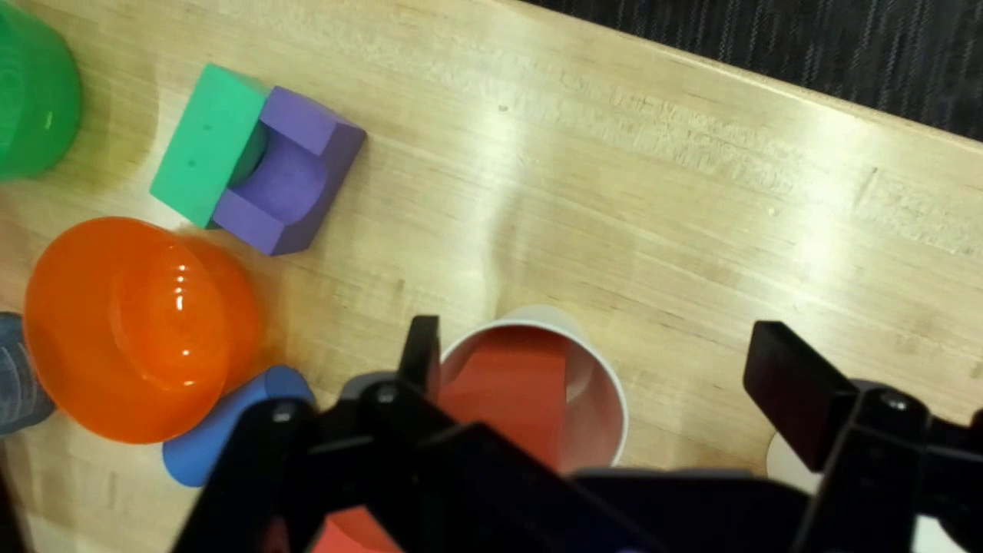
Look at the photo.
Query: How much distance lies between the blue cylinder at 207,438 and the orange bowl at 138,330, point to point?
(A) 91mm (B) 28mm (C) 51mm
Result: A
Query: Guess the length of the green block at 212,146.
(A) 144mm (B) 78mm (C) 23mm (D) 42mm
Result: B
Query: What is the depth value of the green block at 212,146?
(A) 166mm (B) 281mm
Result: B
